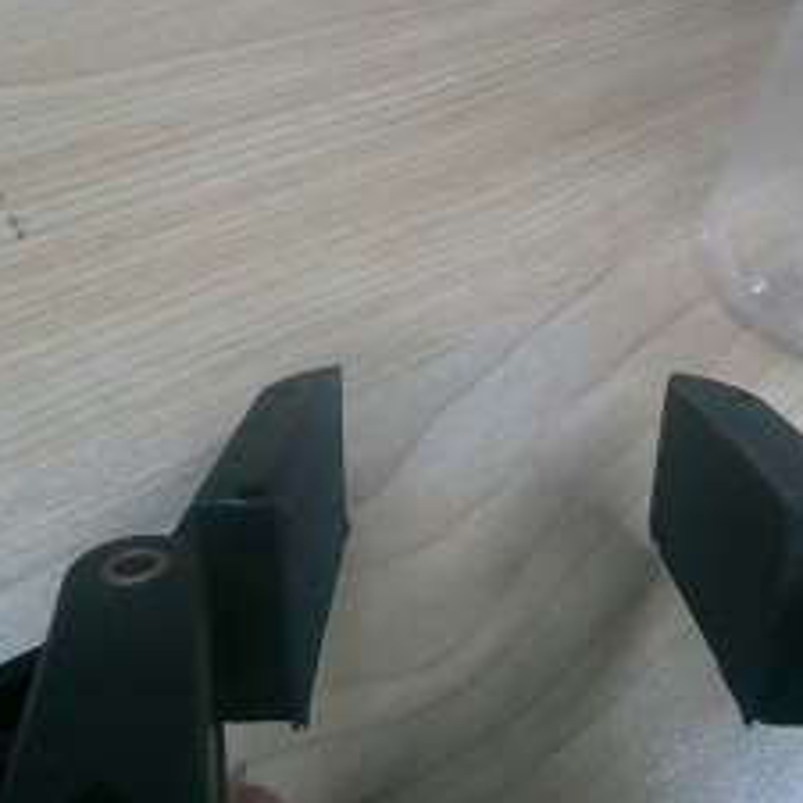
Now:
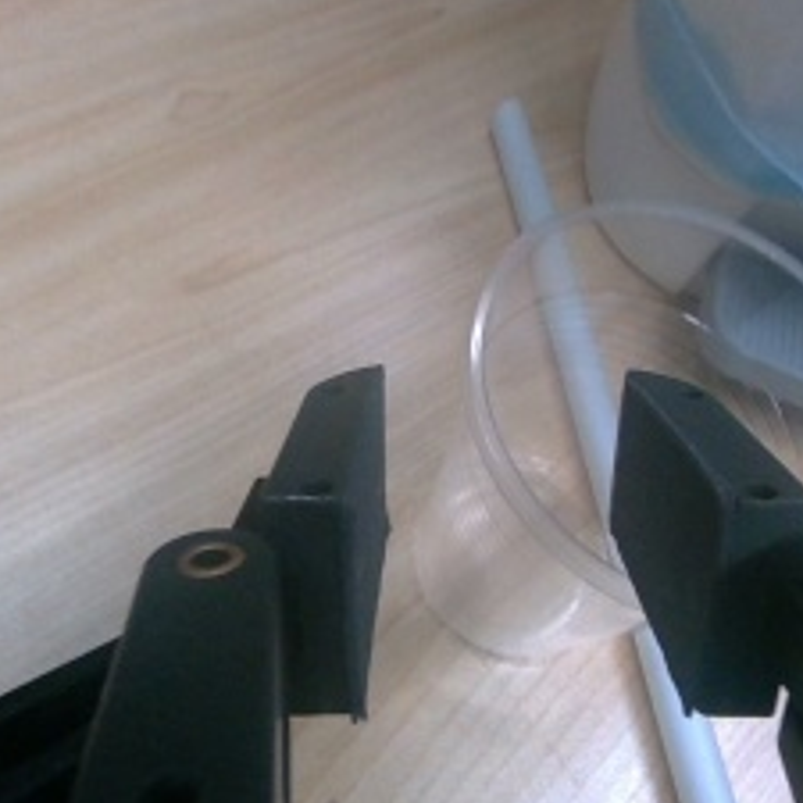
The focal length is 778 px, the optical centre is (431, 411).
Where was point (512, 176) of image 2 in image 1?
out of view
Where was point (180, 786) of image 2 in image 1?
on the gripper
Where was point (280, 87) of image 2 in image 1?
out of view
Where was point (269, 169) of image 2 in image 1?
out of view
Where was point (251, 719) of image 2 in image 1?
on the gripper
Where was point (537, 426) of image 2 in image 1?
out of view
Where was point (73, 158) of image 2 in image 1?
out of view
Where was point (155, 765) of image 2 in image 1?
on the gripper
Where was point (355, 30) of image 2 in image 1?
out of view
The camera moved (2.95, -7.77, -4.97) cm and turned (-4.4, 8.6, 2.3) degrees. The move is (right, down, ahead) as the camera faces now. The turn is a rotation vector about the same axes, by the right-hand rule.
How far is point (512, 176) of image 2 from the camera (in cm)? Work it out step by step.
Same point in image 1: out of view, so can't triangulate
Estimated depth ~ 24.9 cm
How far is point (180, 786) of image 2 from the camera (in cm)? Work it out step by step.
Same point in image 1: it moves with the camera, so can't triangulate
Estimated depth ~ 4.9 cm
